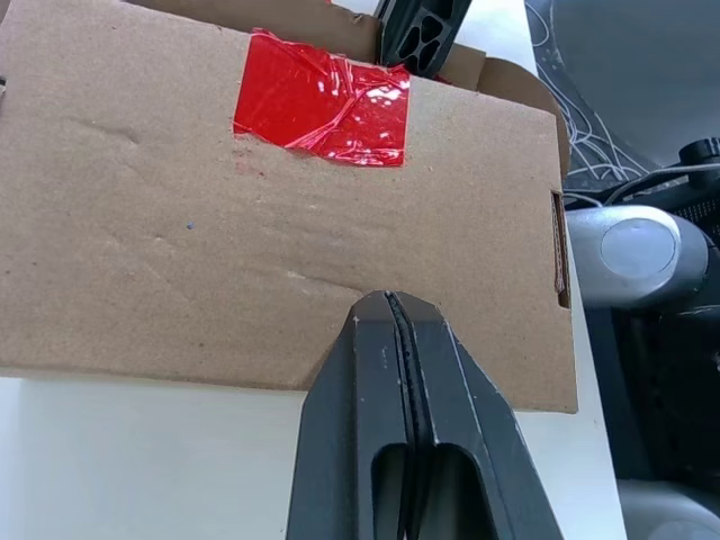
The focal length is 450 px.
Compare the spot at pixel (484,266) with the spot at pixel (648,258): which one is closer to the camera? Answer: Between the spot at pixel (648,258) and the spot at pixel (484,266), the nearer to the camera turns out to be the spot at pixel (484,266).
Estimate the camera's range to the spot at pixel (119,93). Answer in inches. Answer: Measured from the camera, the spot at pixel (119,93) is 4.0 inches away.
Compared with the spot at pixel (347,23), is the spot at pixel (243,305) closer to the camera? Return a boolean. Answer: true
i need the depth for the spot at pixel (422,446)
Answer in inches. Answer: The camera sees the spot at pixel (422,446) at a depth of 2.4 inches.
